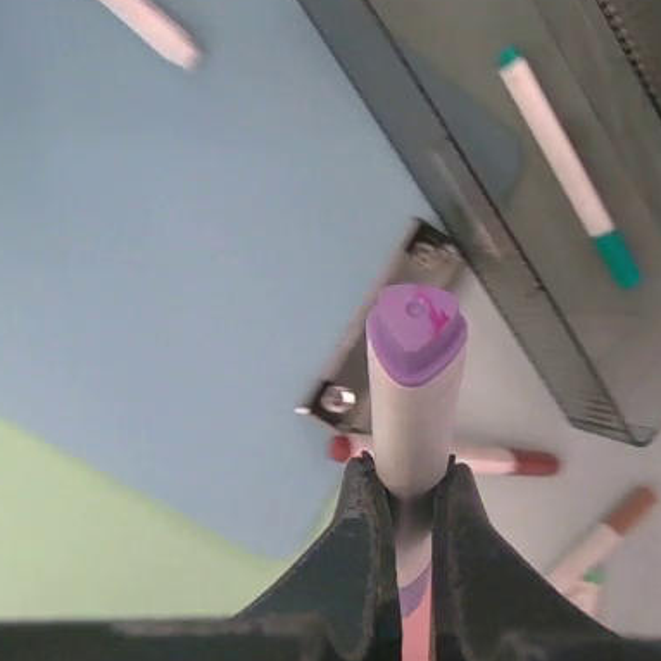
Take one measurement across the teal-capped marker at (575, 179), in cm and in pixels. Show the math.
Physical size ≈ 12.3 cm
Opposite edges: (504, 51), (634, 287)
Size in pixels = √((634 - 504)² + (287 - 51)²) = 269 px
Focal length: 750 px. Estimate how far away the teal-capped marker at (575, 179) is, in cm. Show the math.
Distance from the camera = focal length · physical size / size in pixels = 750 · 12.3 / 269 = 34.3 cm
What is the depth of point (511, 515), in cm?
36.8
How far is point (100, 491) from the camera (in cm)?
29.0
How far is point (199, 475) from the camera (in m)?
0.300
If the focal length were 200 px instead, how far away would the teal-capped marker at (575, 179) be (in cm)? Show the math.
Distance from the camera = focal length · physical size / size in pixels = 200 · 12.3 / 269 = 9.1 cm
